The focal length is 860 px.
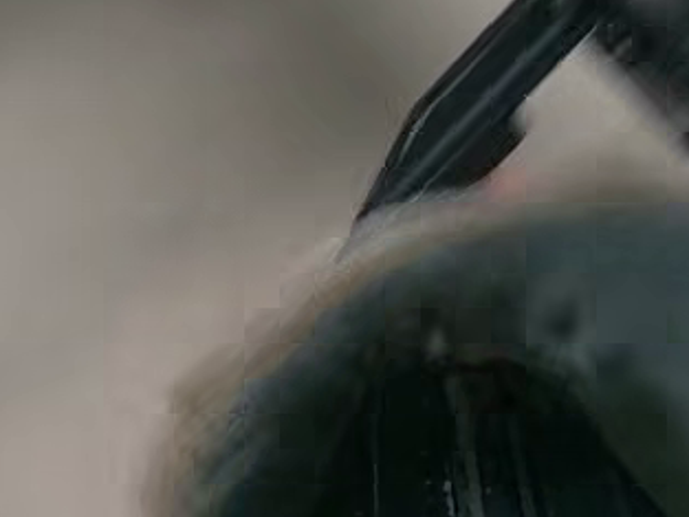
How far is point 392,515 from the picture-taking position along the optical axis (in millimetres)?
65

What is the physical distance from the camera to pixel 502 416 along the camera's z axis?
75mm

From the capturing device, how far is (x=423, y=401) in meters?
0.077

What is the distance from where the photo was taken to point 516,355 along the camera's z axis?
89 millimetres

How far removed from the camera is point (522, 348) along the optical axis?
0.294 ft

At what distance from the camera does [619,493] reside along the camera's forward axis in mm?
67

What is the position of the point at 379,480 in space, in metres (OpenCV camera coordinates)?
(0.003, 0.018, 0.067)

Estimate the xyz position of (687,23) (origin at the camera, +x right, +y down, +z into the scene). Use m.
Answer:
(0.051, -0.035, 0.127)

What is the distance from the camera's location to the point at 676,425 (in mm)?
89

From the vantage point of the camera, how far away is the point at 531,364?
0.089 meters

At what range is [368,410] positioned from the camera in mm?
76

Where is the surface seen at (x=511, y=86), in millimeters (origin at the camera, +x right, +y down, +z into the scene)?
(26, -27, 134)
